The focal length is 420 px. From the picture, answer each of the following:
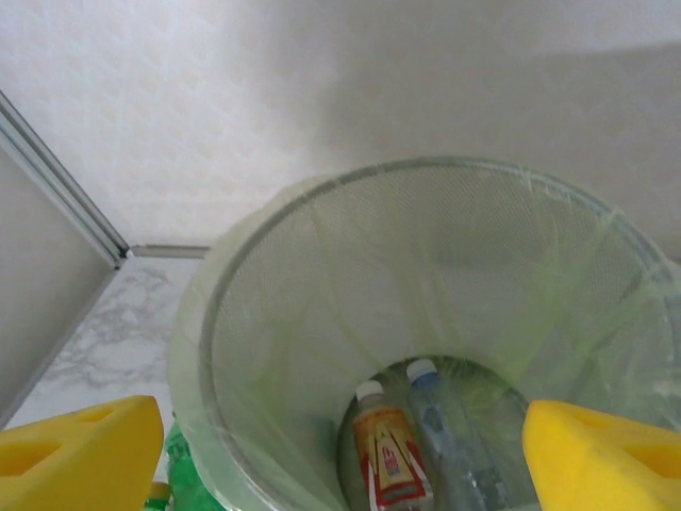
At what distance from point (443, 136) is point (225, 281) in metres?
0.332

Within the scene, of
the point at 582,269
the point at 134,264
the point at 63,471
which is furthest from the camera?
the point at 134,264

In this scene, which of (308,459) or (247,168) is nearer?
(308,459)

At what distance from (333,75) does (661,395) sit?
0.417 metres

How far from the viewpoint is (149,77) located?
1.717ft

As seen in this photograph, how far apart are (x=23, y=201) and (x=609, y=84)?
0.834 meters

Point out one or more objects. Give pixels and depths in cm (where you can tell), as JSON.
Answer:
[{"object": "clear bottle", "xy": [452, 442]}, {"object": "bin", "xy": [245, 319], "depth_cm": 29.3}, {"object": "red-labelled bottle", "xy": [388, 458], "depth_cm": 39.6}]

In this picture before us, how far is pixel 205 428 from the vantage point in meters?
0.210

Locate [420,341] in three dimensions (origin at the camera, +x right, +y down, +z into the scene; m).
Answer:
(0.092, 0.093, 0.476)

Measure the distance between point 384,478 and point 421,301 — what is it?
170 millimetres

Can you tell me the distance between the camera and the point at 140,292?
0.715 metres

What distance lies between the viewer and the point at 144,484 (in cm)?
8.7

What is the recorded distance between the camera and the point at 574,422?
7.7 cm

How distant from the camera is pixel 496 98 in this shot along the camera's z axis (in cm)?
44.5

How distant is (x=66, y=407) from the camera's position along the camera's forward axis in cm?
58.7

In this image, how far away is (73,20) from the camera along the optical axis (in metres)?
0.489

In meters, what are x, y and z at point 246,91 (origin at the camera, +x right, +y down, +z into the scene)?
(-0.114, -0.204, 0.506)

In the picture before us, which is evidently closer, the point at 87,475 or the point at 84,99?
the point at 87,475
